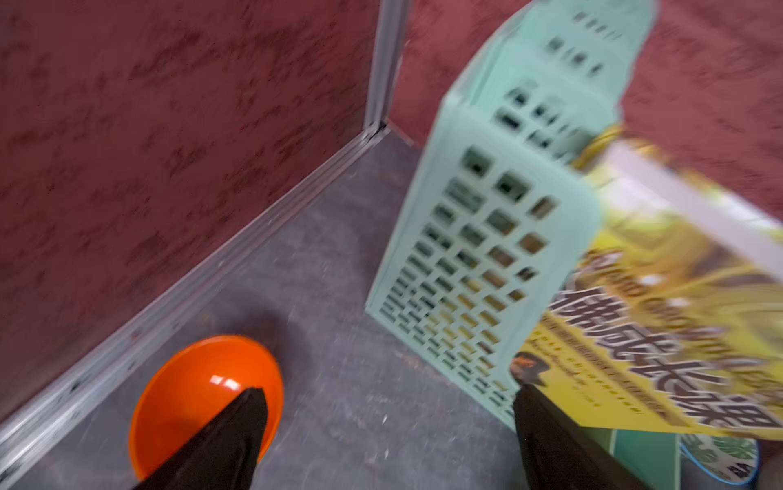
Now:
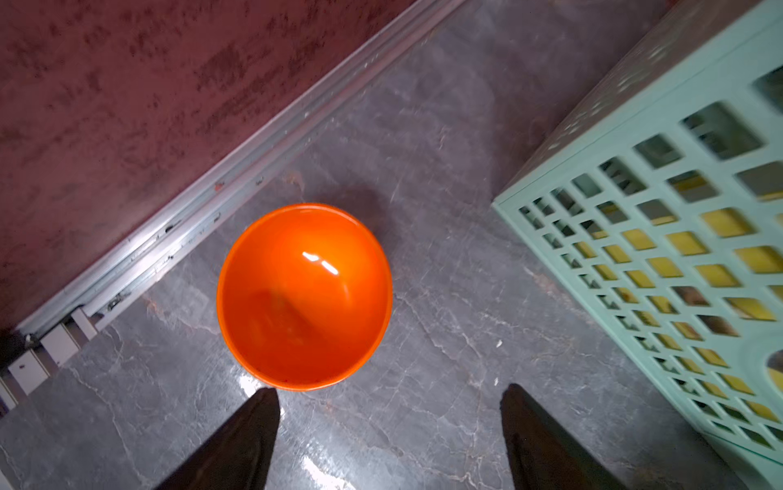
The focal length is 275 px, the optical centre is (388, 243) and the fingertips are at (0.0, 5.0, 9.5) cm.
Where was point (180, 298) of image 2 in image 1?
[86, 453]
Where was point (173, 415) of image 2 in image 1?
out of view
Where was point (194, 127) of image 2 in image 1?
[118, 291]
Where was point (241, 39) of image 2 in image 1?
[165, 228]
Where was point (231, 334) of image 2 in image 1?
[140, 464]
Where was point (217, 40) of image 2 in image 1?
[146, 232]
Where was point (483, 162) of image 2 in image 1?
[355, 281]
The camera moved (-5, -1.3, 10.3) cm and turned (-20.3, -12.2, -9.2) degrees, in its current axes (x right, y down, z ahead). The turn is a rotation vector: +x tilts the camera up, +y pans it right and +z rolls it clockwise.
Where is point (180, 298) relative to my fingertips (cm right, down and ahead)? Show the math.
Match in image 1: (86, 453)
Lens distortion: small, but non-square pixels can throw off triangulation
Depth by eye ≈ 22.7 cm
Right of the camera ≈ -17.2 cm
Down from the camera ≈ 4.3 cm
Offset = (right, down, depth) − fingertips = (-17.2, 4.3, 22.7) − (0.0, 5.0, 9.5) = (-17.2, -0.7, 13.2) cm
Between the fingers? no
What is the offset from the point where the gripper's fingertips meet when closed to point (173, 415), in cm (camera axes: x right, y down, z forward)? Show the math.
Match in image 1: out of view, so can't triangulate
Depth by eye ≈ 21.5 cm
Right of the camera ≈ -16.9 cm
Down from the camera ≈ 12.6 cm
Offset = (right, down, depth) − fingertips = (-16.9, 12.6, 21.5) − (0.0, 5.0, 9.5) = (-16.9, 7.6, 12.0) cm
Between the fingers? no
